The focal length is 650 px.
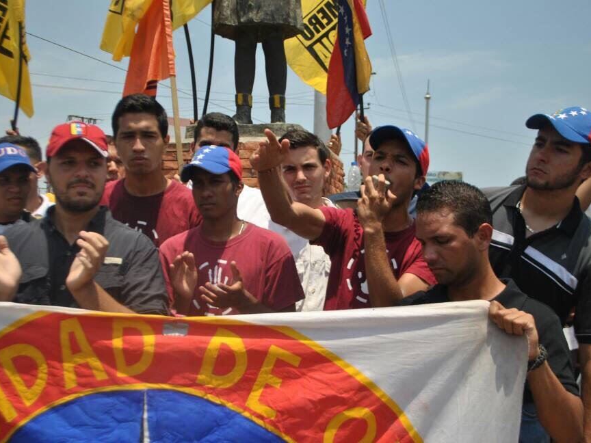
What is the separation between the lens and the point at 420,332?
231 centimetres

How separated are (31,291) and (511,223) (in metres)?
2.03

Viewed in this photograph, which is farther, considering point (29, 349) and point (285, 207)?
point (285, 207)

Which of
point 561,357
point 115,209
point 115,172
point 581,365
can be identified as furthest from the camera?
point 115,172

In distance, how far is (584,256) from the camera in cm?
265

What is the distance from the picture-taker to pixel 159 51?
5.35 metres

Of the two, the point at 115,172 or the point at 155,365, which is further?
the point at 115,172

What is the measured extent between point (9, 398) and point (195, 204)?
4.89ft

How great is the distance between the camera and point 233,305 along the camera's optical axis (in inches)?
106

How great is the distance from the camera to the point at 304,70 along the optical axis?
6.61 m

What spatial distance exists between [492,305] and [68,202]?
5.62 ft

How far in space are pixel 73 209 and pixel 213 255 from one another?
2.23 feet

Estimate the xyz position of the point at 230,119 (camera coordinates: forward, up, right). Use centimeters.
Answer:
(415, 66, -42)

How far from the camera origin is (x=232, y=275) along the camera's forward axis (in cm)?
277

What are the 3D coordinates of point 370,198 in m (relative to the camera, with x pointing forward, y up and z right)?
(2.65, 0.09, 0.31)

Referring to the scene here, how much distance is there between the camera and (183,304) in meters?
2.81

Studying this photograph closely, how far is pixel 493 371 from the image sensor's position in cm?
224

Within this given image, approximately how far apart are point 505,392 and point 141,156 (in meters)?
2.23

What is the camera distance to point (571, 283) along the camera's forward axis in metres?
2.62

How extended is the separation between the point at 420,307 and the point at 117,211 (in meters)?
1.84

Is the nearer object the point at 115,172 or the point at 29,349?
the point at 29,349

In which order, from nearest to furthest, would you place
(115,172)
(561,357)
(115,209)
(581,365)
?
(561,357) < (581,365) < (115,209) < (115,172)

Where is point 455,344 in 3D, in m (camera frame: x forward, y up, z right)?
(2.29, -0.43, 0.57)
